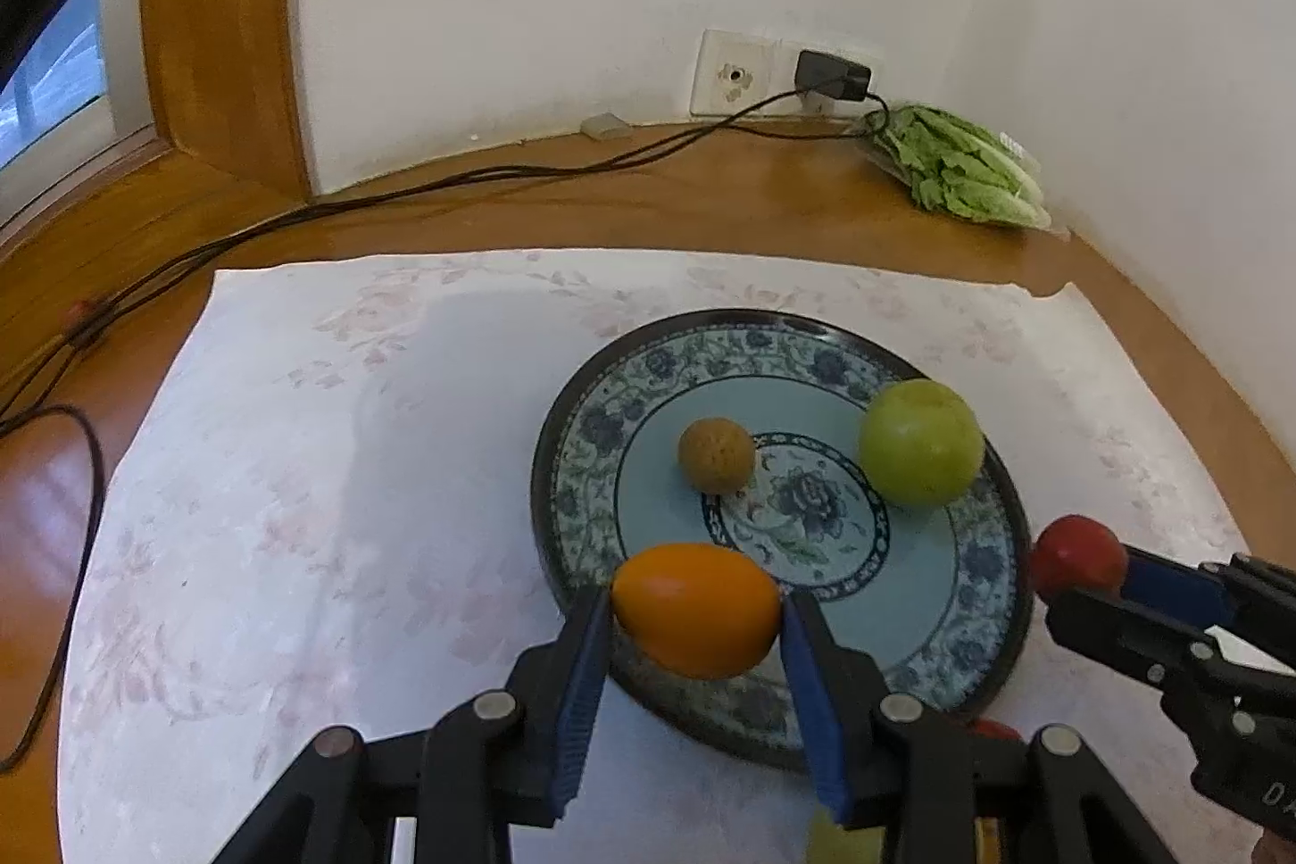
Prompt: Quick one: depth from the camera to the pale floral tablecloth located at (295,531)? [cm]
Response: Looks like 14.4 centimetres.

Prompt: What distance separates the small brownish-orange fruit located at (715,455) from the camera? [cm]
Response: 16.6 centimetres or so.

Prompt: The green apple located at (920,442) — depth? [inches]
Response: About 6.5 inches.

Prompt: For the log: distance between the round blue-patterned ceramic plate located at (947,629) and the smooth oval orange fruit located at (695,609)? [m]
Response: Just about 0.101 metres.

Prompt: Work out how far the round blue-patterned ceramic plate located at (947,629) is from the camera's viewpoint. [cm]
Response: Looks like 16.0 centimetres.

